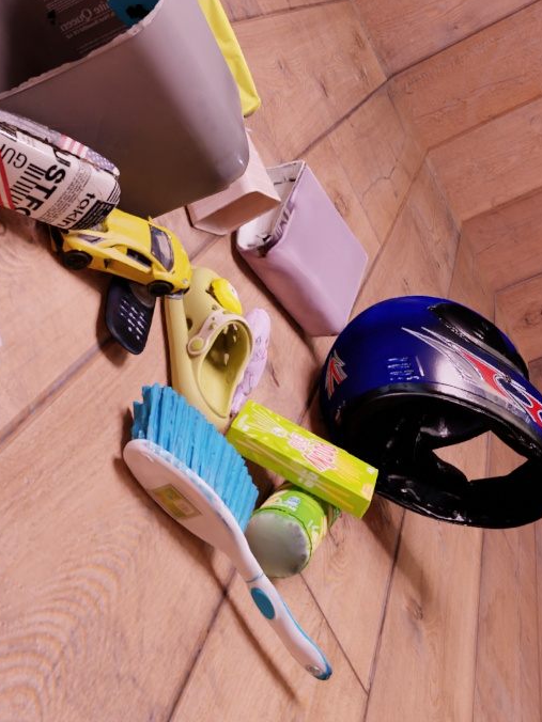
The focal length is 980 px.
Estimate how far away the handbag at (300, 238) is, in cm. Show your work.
Edge pixels: (267, 168), (360, 288)
Real size ≈ 19.8 cm
Size in pixels = √((360 − 267)² + (288 − 168)²) = 152 px
Depth = focal length × real size / size in pixels = 980 × 19.8 / 152 = 127.7 cm
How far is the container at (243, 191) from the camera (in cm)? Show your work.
Edge pixels: (258, 151), (195, 228)
Real size ≈ 11.7 cm
Size in pixels = √((258 − 195)² + (228 − 151)²) = 99 px
Depth = focal length × real size / size in pixels = 980 × 11.7 / 99 = 115.8 cm
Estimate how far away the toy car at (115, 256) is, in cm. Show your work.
Edge pixels: (52, 230), (192, 274)
Real size ≈ 13.2 cm
Size in pixels = √((192 − 52)² + (274 − 230)²) = 147 px
Depth = focal length × real size / size in pixels = 980 × 13.2 / 147 = 88.0 cm
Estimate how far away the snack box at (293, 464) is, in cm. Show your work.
Edge pixels: (231, 421), (372, 498)
Real size ≈ 16.3 cm
Size in pixels = √((372 − 231)² + (498 − 421)²) = 161 px
Depth = focal length × real size / size in pixels = 980 × 16.3 / 161 = 99.2 cm
